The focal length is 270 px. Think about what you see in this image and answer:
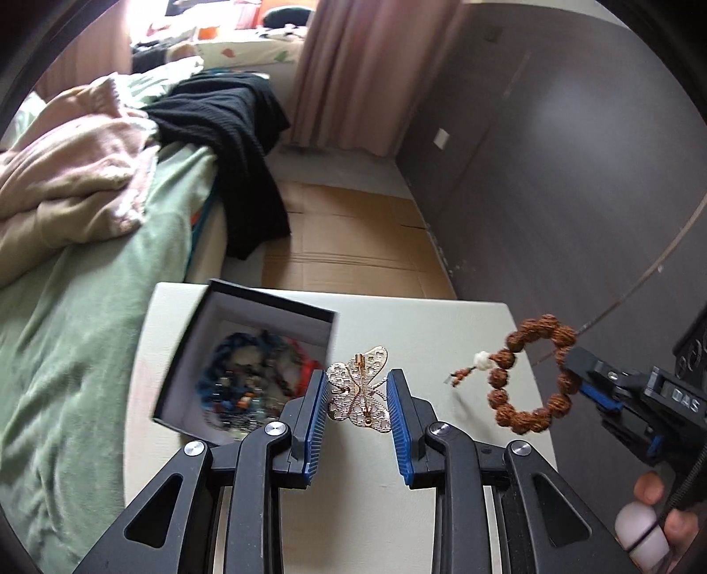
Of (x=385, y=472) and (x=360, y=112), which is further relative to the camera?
(x=360, y=112)

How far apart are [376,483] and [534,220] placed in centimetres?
74.8

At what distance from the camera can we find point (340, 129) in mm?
1244

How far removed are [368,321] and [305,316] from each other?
85 millimetres

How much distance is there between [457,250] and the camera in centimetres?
96.8

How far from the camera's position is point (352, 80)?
3.283 feet

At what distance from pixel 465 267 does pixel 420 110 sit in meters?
0.96

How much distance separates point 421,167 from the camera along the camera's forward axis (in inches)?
47.25

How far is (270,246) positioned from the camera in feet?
2.88

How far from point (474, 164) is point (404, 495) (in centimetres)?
102.6

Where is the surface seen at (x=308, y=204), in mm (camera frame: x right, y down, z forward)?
(-197, -425, 1058)

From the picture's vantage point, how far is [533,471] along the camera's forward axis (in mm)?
53

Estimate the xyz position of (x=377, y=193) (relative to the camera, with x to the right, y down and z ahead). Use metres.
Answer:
(0.105, -0.548, 1.233)

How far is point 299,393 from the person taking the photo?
208 millimetres

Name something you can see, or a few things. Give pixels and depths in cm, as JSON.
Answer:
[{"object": "butterfly brooch", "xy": [360, 390], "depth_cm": 11.9}]

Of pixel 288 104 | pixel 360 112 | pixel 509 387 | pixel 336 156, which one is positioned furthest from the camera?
pixel 336 156

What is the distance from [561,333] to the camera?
15.4 cm

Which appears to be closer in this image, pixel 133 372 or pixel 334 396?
pixel 334 396
